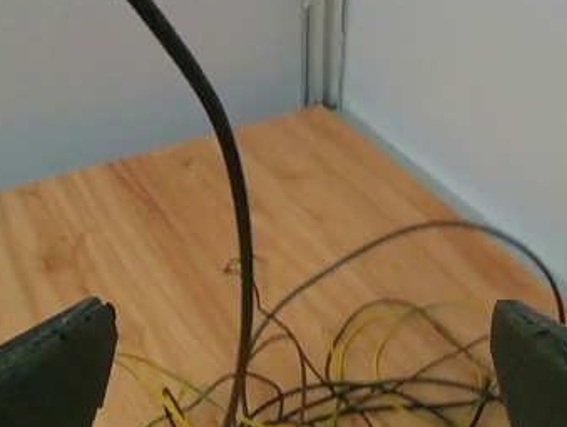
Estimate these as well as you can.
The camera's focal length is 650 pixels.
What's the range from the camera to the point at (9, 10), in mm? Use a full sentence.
From the viewpoint of this photo, the point at (9, 10) is 499 mm away.
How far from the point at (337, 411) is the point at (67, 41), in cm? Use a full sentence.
The vector from the point at (67, 41) to the point at (337, 411) has a length of 36.7 cm.
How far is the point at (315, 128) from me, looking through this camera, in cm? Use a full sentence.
In camera coordinates, the point at (315, 128) has a depth of 59.3 cm.
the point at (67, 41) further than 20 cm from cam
yep
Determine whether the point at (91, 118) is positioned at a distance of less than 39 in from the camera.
yep
